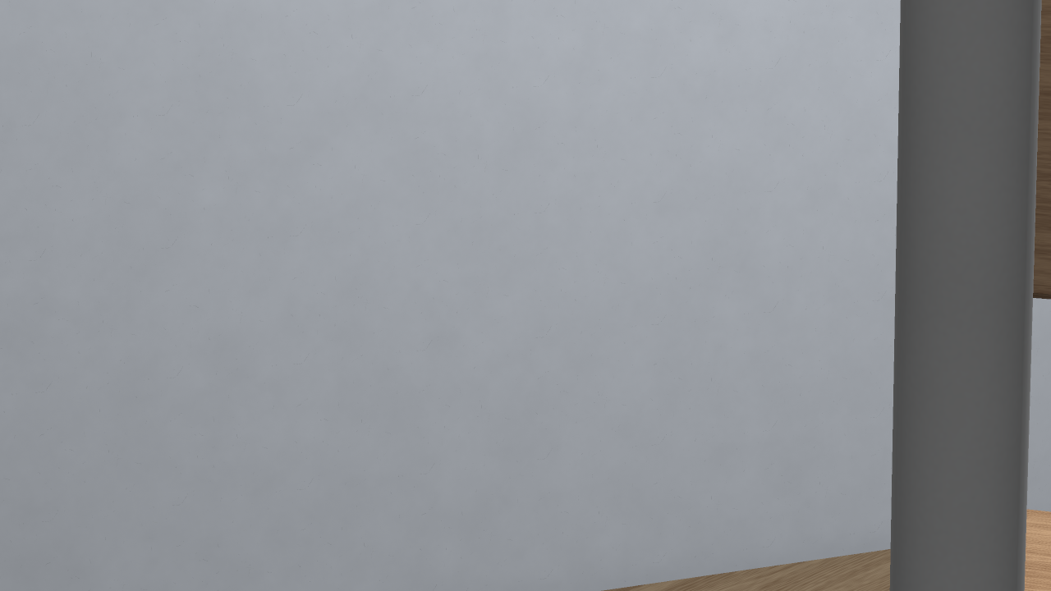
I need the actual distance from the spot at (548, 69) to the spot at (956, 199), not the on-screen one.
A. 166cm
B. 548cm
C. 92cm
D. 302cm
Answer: D.
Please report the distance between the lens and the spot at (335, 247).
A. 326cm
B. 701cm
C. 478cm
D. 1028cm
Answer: A.
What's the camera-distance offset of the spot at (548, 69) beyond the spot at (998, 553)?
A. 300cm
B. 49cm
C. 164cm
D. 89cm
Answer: A.
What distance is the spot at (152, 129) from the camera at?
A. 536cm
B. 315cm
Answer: B.
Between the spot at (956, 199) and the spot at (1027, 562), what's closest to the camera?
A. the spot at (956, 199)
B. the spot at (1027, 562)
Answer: A.
